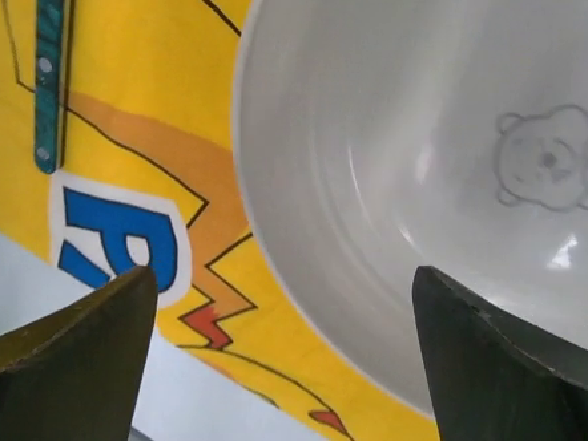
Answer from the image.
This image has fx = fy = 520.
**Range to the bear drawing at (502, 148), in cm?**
15.5 cm

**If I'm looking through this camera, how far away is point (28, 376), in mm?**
77 mm

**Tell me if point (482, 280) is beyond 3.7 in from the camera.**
Yes

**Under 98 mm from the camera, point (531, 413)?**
Yes

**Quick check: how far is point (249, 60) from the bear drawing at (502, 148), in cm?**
8.0 cm

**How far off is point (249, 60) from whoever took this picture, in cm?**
15.1 cm

